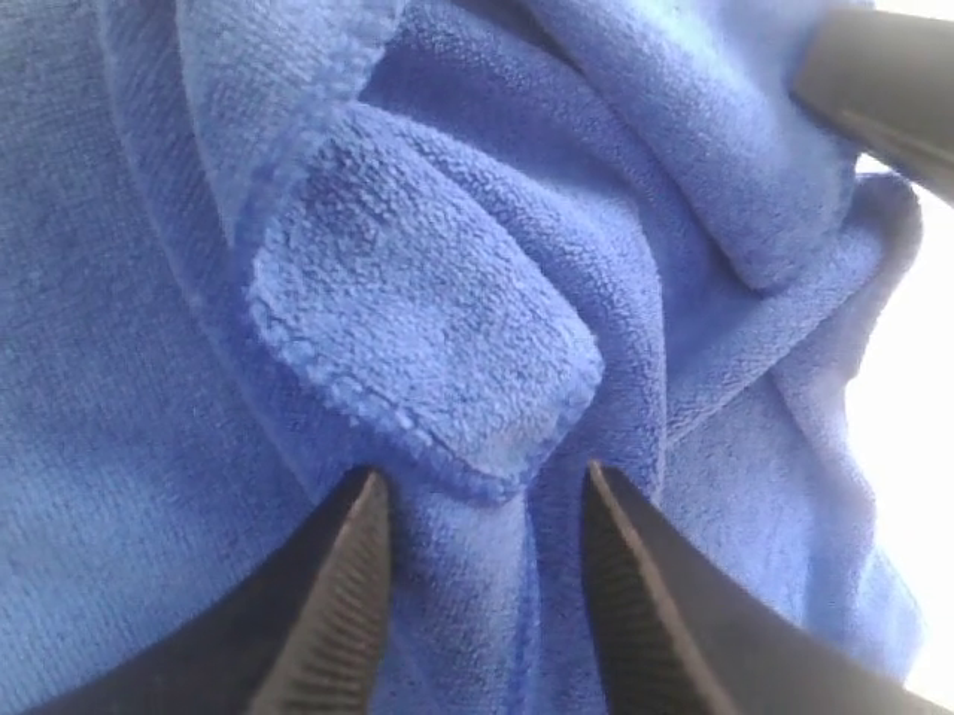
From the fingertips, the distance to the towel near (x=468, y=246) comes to 45 mm.
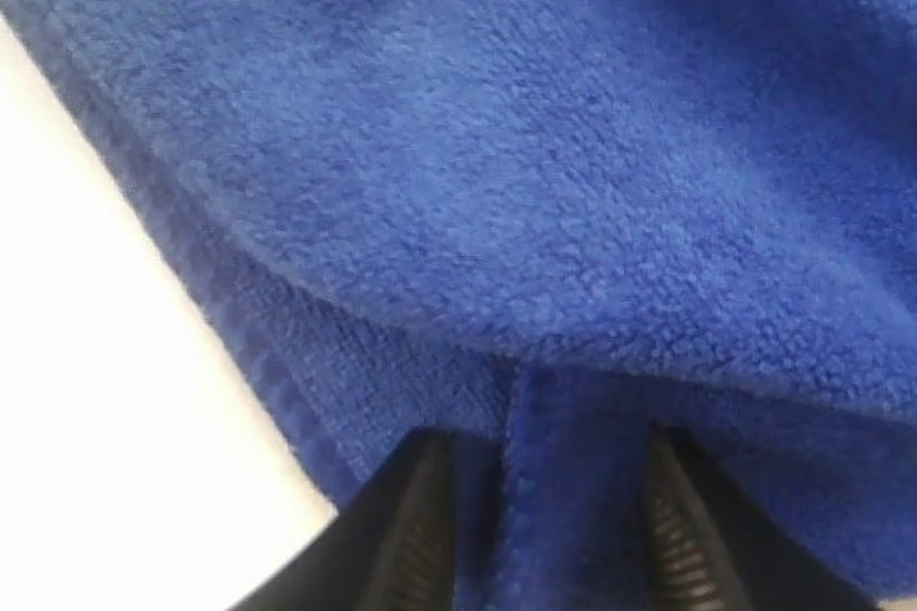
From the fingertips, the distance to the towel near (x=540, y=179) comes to 48 mm.
